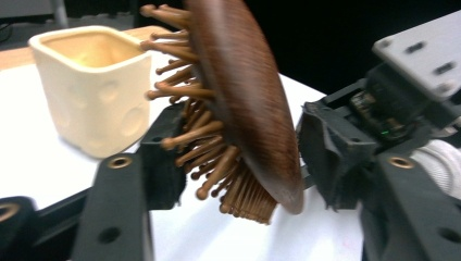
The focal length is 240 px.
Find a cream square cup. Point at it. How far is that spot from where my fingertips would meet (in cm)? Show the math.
Where the fingertips would meet: pixel (251, 134), depth ≈ 11.2 cm
Cream square cup: pixel (94, 62), depth ≈ 25.9 cm
Ahead = object depth - fingertip depth = 25.9 - 11.2 = 14.7 cm
Right of the fingertips ≈ -16.0 cm
Down from the fingertips ≈ -7.7 cm
Total distance = sqrt(ahead^2 + right^2 + down^2) = sqrt(14.7^2 + (-16.0)^2 + (-7.7)^2) = 23.1 cm
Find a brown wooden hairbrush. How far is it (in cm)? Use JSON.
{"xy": [239, 85], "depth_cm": 8.0}
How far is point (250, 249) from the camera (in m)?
0.22
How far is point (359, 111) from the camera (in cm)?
19.0
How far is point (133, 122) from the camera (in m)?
0.25
